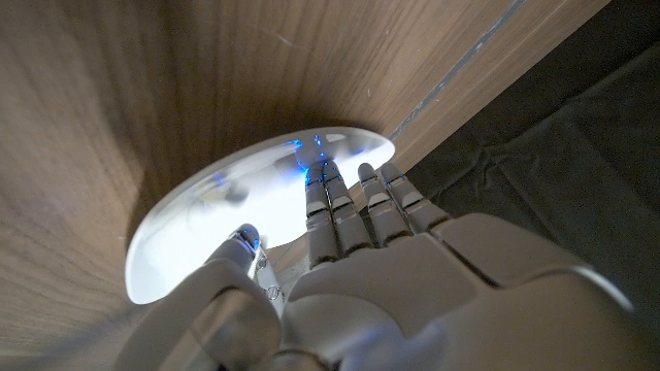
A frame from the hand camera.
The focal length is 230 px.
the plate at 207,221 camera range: 12.4 centimeters
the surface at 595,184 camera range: 33.4 centimeters
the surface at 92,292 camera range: 15.1 centimeters
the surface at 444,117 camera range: 23.5 centimeters
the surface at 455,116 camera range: 25.1 centimeters
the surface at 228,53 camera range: 7.0 centimeters
